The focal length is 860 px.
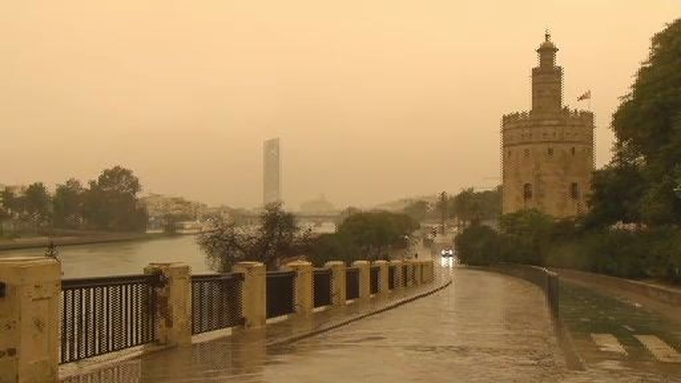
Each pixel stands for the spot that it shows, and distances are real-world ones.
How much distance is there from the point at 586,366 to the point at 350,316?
762 cm

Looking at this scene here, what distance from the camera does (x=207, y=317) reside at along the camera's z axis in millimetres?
14461

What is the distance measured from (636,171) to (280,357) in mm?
44440

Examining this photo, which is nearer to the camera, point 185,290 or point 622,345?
point 185,290

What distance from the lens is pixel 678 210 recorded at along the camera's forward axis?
36188 millimetres

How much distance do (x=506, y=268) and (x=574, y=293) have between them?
2701cm

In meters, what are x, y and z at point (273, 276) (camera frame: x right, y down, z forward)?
(-1.36, 1.73, 17.48)

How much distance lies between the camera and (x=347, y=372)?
10984 millimetres

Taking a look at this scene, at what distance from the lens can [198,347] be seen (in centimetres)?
1292

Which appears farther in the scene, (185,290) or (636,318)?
(636,318)

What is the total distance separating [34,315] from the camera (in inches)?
351

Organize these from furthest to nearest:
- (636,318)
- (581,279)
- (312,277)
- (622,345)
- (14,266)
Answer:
(581,279) > (636,318) > (312,277) > (622,345) > (14,266)

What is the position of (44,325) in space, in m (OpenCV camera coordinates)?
(-3.13, 1.42, 9.10)

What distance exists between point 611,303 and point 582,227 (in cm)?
3164

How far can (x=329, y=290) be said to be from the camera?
22.4 m

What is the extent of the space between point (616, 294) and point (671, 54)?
11.2 metres

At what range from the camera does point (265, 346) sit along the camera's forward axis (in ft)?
43.8

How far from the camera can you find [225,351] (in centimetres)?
1259

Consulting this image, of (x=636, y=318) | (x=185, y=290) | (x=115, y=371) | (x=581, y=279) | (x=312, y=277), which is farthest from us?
(x=581, y=279)

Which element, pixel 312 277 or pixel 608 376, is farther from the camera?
pixel 312 277

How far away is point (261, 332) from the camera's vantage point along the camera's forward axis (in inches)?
597

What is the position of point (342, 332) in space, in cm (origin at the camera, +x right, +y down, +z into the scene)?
(3, 262, 1594)

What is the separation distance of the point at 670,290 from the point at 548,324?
12433 millimetres
